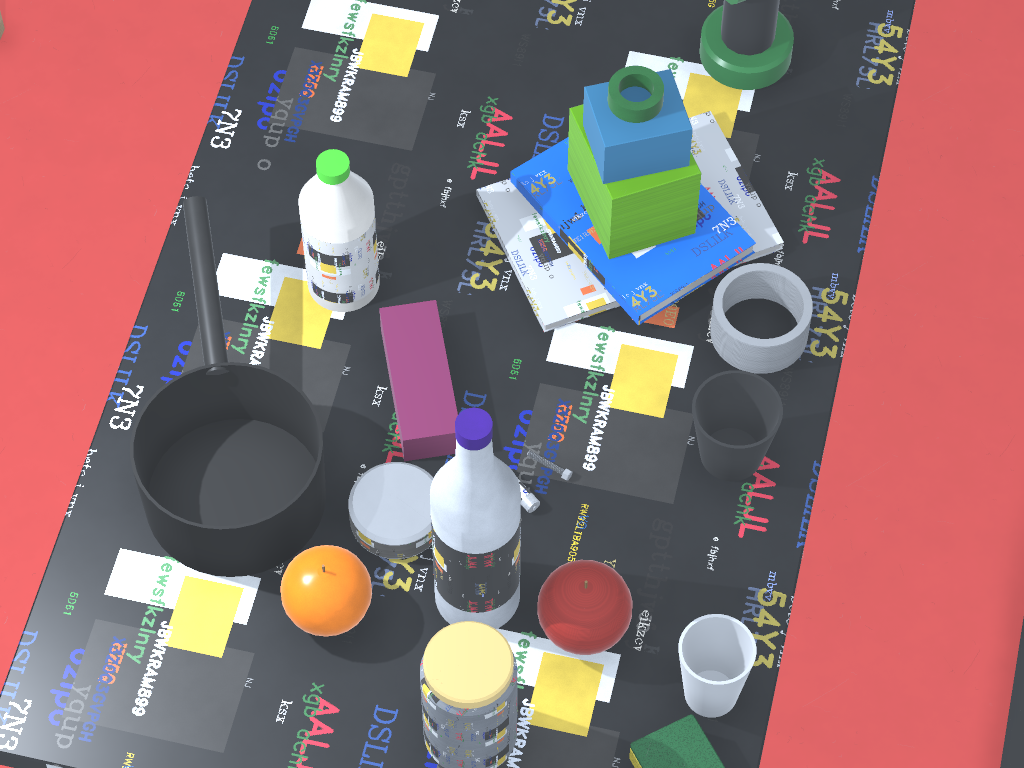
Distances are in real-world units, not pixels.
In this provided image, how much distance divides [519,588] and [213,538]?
0.894 feet

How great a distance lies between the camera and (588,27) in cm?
280.5

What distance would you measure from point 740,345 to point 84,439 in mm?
1326

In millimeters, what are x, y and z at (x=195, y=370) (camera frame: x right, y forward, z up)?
(-283, 2482, 12)

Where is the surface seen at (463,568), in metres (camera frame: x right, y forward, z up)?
(-0.041, 2.350, -0.156)

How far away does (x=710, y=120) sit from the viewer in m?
2.730

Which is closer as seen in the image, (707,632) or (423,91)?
(707,632)

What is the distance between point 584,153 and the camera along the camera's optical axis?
2.589 meters

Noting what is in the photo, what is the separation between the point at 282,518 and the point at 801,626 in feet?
4.029

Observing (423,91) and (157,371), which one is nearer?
(157,371)

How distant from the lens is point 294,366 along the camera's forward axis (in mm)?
2596

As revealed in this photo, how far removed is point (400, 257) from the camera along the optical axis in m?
2.660

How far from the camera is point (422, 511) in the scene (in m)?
2.476

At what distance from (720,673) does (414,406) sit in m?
0.372

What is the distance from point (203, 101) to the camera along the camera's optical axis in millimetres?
3920

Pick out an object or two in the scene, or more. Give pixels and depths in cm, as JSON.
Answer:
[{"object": "jar", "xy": [469, 696], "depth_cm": 225.9}]

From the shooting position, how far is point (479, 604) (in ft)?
7.890
